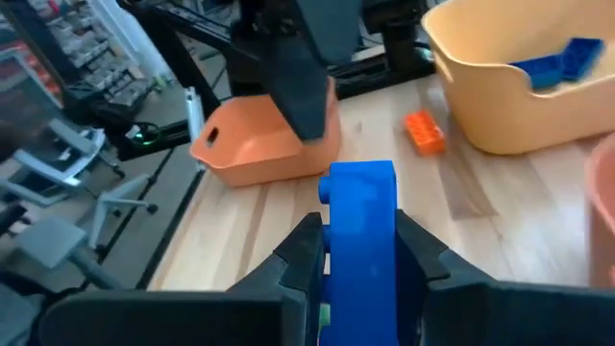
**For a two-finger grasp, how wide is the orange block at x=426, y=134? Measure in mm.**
~35 mm.

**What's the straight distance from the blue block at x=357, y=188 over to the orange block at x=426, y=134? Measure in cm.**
~31.4 cm.

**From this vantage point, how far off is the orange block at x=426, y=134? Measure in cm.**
~37.5 cm.

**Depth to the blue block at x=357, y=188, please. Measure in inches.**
~3.7 in.

